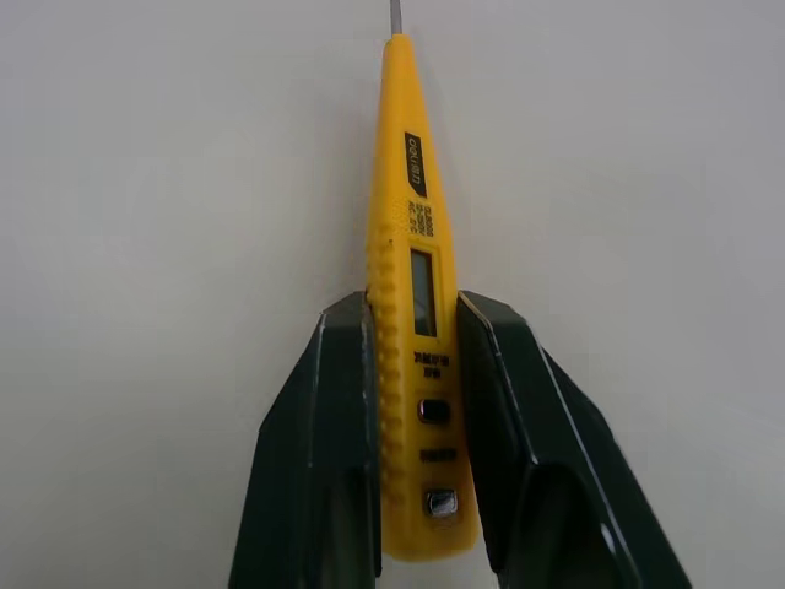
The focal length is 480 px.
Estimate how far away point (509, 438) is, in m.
0.061
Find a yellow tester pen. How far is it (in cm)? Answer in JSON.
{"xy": [410, 368], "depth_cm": 8.0}
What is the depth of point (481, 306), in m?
0.081
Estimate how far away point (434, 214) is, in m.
0.099
